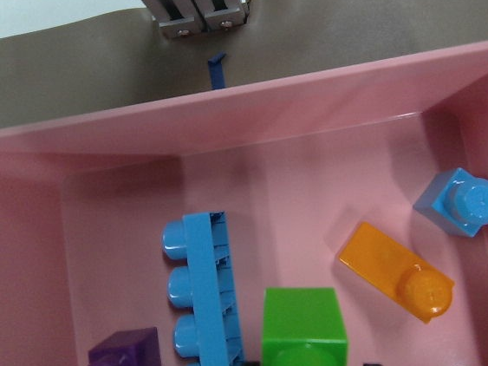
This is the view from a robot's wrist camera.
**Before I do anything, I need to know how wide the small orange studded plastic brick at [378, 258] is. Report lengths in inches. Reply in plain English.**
Maybe 1.2in.

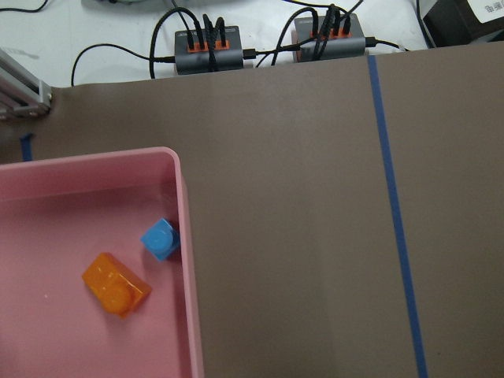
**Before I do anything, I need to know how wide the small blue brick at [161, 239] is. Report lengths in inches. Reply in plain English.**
Maybe 1.2in.

